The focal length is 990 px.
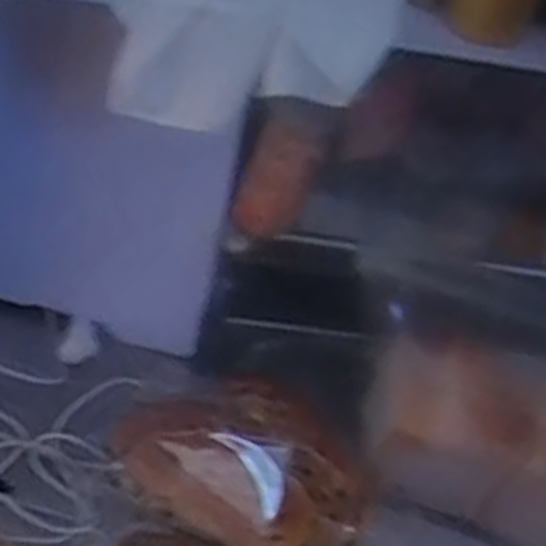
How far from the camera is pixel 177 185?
0.82 metres

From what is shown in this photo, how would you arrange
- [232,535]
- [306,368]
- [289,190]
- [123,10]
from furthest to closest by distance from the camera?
[306,368]
[289,190]
[232,535]
[123,10]

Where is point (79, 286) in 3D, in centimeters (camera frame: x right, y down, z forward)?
(-17.6, 1.2, 88.8)

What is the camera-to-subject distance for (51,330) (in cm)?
88.6

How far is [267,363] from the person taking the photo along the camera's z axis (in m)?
0.94

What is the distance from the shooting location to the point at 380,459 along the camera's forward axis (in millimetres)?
811

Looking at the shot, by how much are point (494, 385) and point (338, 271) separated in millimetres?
175

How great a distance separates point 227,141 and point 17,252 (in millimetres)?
227

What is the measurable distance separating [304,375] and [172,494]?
0.22 metres

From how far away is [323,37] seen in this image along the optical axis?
2.148 ft

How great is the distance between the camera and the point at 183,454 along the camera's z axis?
755 mm

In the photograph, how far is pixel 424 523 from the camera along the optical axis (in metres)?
0.82

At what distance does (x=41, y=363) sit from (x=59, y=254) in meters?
0.10

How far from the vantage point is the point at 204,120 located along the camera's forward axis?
0.68 m

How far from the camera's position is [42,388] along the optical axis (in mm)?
835

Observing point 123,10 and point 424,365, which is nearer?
point 123,10

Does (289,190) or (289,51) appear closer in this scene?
(289,51)

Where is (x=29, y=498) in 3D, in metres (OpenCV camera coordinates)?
(-0.195, 0.180, 0.778)

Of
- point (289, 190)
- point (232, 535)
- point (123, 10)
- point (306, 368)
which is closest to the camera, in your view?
point (123, 10)

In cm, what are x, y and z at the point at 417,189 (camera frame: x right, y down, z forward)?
(11.8, -6.9, 82.5)

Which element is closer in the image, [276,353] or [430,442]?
[430,442]

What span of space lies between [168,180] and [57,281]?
151 mm

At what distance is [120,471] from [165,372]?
0.385ft
